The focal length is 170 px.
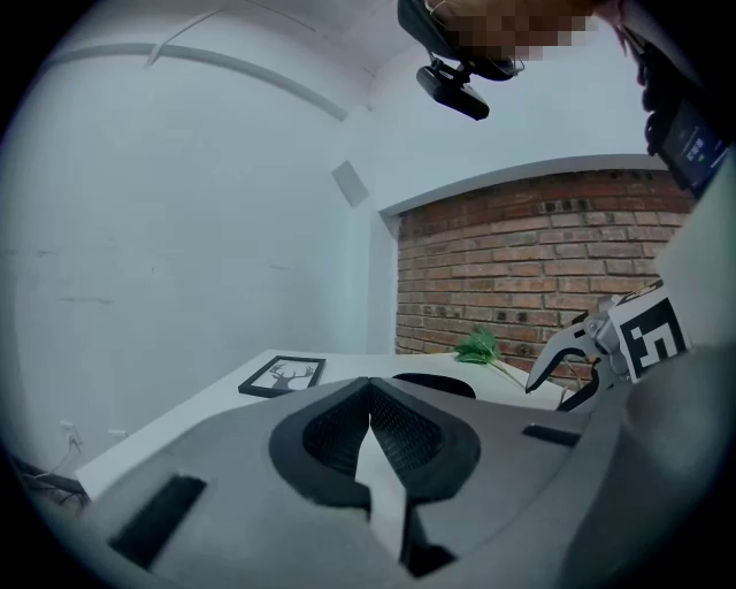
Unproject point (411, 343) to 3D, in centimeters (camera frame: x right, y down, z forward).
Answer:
(22.3, 24.9, 84.2)

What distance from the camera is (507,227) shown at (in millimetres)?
548

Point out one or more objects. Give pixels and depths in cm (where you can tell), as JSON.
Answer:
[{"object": "green leafy sprig", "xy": [482, 344], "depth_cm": 45.7}, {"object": "black glasses case", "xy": [435, 383]}]

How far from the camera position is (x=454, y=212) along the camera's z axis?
2.328 feet

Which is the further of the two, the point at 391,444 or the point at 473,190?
the point at 473,190

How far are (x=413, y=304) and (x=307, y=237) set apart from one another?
60.0 centimetres

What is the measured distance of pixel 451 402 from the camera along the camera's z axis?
67mm

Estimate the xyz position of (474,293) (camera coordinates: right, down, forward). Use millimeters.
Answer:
(438, -1, 642)

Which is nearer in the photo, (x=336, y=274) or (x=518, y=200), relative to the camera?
(x=518, y=200)

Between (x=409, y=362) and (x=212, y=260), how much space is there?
0.759m

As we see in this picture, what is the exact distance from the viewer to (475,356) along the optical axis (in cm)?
46.7

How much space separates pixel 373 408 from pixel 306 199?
876 millimetres

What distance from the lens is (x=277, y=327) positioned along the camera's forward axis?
65.3cm

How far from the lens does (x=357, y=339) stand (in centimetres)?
83.7

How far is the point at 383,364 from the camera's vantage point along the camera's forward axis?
498mm

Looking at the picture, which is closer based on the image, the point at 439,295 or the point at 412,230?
the point at 439,295

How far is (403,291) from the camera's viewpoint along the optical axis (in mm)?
902

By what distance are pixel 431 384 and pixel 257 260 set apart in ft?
2.296
